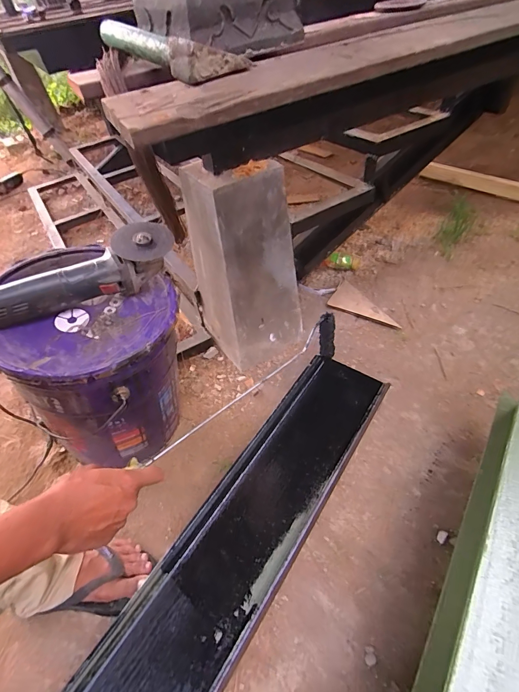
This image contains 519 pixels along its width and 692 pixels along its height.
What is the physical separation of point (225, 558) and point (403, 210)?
1.635 meters

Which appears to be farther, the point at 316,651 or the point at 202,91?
the point at 316,651

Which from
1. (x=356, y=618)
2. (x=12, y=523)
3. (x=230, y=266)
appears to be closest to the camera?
(x=12, y=523)

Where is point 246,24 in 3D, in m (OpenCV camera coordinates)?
(-0.018, -0.451, 0.497)

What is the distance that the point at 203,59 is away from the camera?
42.1 centimetres

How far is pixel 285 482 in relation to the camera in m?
0.601

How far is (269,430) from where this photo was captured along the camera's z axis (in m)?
0.662

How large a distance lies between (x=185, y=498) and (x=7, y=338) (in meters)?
0.446

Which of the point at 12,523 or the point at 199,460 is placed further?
the point at 199,460

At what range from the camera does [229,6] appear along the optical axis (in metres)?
0.477

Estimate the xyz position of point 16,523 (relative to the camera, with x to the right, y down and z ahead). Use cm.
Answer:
(-22.3, 16.3, 32.5)

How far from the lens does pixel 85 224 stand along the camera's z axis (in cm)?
159.6

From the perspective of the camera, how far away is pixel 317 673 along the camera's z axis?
20.95 inches

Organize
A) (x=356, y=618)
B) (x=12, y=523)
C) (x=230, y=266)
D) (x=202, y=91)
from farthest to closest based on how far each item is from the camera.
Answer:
(x=230, y=266), (x=356, y=618), (x=202, y=91), (x=12, y=523)

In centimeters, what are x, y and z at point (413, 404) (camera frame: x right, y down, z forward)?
(37.2, 14.0, 85.1)

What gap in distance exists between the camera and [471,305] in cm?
110.8

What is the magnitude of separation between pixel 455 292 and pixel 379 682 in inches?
40.96

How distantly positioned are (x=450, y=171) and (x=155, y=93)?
1.829 metres

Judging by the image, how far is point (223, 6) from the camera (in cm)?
47.3

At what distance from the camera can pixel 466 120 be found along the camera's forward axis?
1.364 m

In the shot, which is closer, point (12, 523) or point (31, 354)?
point (12, 523)

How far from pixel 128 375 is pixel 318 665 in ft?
1.736

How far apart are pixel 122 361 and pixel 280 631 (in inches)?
19.79
